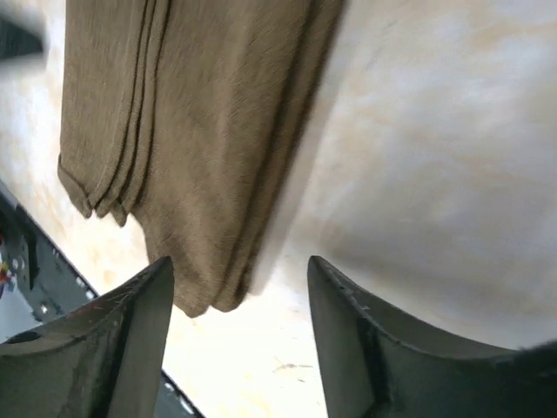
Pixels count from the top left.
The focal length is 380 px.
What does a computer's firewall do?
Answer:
It filters network traffic to block unwanted connections.
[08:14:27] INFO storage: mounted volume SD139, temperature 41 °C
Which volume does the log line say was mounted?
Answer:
SD139
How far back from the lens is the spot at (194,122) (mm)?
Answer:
About 169 mm
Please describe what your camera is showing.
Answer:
Two dark gripper fingers reach toward a folded brown cloth lying on a pale, shiny surface, with some dark items at the left edge.
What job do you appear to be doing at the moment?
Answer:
I seem to be handling or folding a piece of brown cloth on a pale surface.
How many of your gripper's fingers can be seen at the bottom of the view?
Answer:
Two fingers
